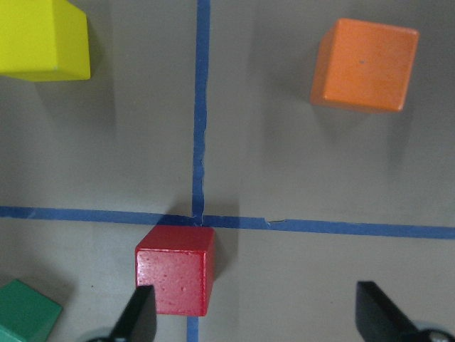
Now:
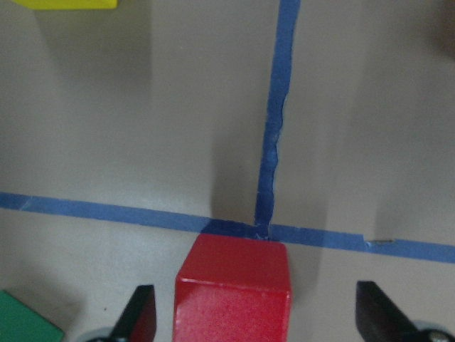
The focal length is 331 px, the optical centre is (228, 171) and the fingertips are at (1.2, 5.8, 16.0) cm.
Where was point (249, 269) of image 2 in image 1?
[183, 241]
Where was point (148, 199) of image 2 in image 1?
[118, 204]
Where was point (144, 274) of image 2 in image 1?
[119, 257]
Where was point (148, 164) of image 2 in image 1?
[117, 180]
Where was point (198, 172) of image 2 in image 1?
[152, 183]
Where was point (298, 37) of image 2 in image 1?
[209, 92]
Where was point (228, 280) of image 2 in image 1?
[168, 247]
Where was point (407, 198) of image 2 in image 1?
[290, 191]
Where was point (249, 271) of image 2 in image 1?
[183, 242]
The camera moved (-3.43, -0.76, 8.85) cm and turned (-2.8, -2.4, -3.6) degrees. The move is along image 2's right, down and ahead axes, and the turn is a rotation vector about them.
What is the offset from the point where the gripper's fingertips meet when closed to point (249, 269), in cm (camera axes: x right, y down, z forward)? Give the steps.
Same point in image 1: (183, 241)
Lens distortion: small
Without the rotation = (183, 241) rotated by (2.8, 2.4, 3.6) degrees = (194, 221)
Shift in x = 194 − 249 = -55 px
Pixels from centre = 194 − 228 = -34 px
Depth = (focal length × move right − pixels from centre × move ahead) ÷ shift = (331 × (-3.43) − (-34) × 8.85) ÷ (-55) = (-1135.33 − (-300.9)) ÷ (-55) = -834.43 ÷ (-55) = 15.2 cm
Right of the camera = (x − centre x) × depth ÷ focal length = (249 − 228) × 15.2 ÷ 331 = 1.0 cm
Down from the camera = (y − centre y) × depth ÷ focal length = (269 − 171) × 15.2 ÷ 331 = 4.5 cm
Offset = (right, down, depth) − fingertips = (1.0, 4.5, 15.2) − (1.2, 5.8, 16.0) = (-0.2, -1.3, -0.8) cm
Between the fingers? maybe
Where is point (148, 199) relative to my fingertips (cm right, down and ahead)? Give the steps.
Same point in image 1: (118, 204)
Lens distortion: small
Without the rotation = (118, 204) rotated by (2.8, 2.4, 3.6) degrees = (132, 181)
Shift in y = 181 − 199 = -18 px
Pixels from centre = 181 − 171 = 10 px
Depth = (focal length × move down − pixels from centre × move ahead) ÷ shift = (331 × (-0.76) − 10 × 8.85) ÷ (-18) = (-251.56 − 88.5) ÷ (-18) = -340.06 ÷ (-18) = 18.9 cm
Right of the camera = (x − centre x) × depth ÷ focal length = (148 − 228) × 18.9 ÷ 331 = -4.6 cm
Down from the camera = (y − centre y) × depth ÷ focal length = (199 − 171) × 18.9 ÷ 331 = 1.6 cm
Offset = (right, down, depth) − fingertips = (-4.6, 1.6, 18.9) − (1.2, 5.8, 16.0) = (-5.8, -4.2, 2.9) cm
Between the fingers? no
